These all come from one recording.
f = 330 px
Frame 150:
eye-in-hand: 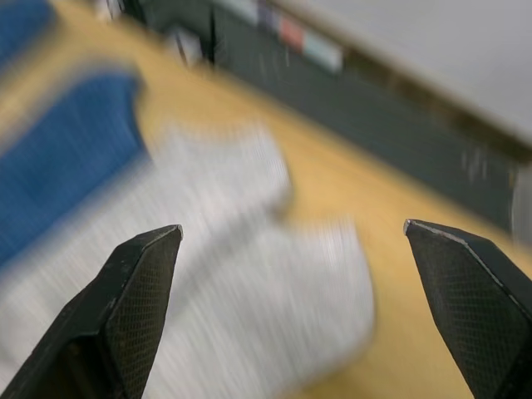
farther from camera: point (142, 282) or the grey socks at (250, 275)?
The grey socks at (250, 275).
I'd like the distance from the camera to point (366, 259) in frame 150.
7.8 inches.
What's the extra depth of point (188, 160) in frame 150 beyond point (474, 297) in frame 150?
5.9 inches.
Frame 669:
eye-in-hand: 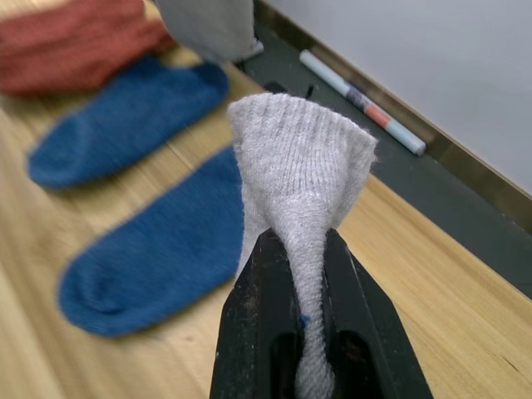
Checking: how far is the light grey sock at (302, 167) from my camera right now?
3.6 inches.
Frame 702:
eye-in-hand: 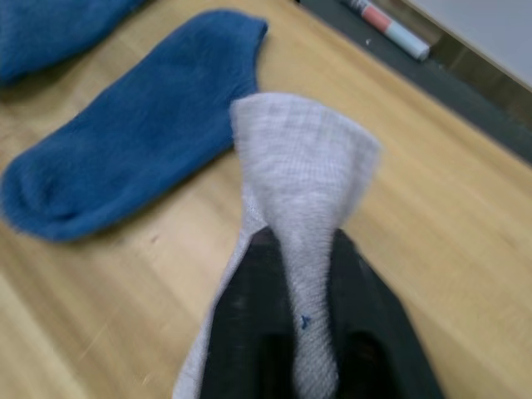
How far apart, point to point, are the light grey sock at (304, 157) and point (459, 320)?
5.5 inches.
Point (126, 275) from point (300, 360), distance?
5.6 inches.
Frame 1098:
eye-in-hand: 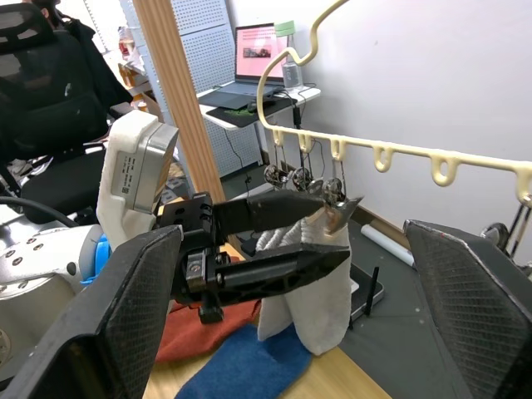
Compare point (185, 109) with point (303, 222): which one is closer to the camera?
Point (303, 222).
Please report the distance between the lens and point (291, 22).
45.6 inches.
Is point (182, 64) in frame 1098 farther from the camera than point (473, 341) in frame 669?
Yes.
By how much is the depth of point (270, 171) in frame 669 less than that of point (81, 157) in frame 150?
4.8 inches.
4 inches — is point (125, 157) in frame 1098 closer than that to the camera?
No.
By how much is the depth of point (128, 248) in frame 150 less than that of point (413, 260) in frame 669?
6.1 inches.
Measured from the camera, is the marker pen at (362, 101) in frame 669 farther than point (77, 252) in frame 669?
Yes.
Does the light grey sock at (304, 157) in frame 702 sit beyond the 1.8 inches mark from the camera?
Yes.
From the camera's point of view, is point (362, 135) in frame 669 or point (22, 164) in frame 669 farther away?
Point (22, 164) in frame 669.
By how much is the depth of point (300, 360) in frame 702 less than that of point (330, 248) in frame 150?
5.6 inches.
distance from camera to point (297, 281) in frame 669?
2.6 inches.
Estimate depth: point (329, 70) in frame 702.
9.0 inches.
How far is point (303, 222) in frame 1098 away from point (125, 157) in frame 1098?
5.4 inches.
